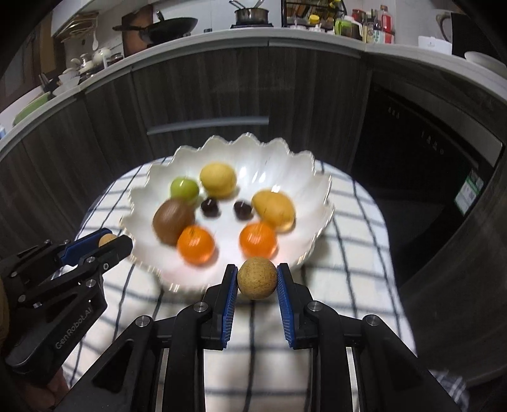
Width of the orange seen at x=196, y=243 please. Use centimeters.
4.6
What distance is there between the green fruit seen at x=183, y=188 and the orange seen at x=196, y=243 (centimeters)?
10.3
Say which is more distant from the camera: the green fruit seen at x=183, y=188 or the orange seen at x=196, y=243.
green fruit
